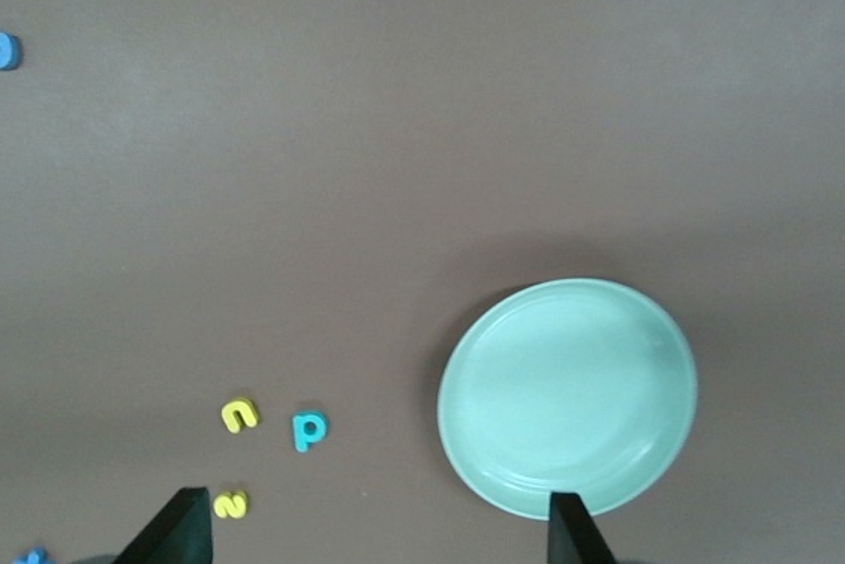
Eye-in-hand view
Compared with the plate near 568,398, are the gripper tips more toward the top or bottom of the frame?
bottom
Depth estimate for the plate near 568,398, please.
0.463 m
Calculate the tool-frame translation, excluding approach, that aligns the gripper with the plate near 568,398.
right: 0.130 m and down: 0.058 m
